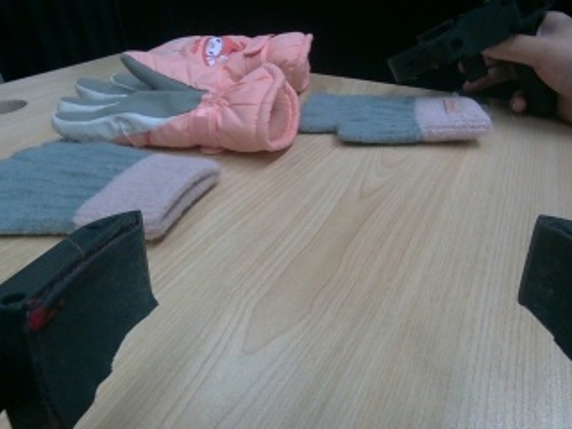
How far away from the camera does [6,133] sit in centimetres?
34.6

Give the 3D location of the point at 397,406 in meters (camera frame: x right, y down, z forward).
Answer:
(0.039, 0.067, 0.134)

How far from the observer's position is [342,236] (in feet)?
0.702

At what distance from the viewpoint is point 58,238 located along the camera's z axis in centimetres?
21.8

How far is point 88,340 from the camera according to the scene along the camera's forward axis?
0.231 feet

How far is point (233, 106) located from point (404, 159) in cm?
13.1

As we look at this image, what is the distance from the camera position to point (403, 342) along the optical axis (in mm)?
156

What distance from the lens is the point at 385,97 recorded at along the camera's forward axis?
1.211 ft

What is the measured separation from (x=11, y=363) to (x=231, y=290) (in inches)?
4.94

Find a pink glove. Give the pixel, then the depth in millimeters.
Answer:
[208,108], 283 millimeters

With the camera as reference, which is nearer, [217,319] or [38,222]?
[217,319]

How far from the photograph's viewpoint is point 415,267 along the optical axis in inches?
7.55

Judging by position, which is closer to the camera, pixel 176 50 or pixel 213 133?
pixel 213 133

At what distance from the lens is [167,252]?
0.206 metres

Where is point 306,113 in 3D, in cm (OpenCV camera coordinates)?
(1.9, -9.1, 34.9)

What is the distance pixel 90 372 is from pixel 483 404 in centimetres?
12.8

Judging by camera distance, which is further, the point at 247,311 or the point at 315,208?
the point at 315,208

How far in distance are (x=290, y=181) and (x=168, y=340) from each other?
0.137m
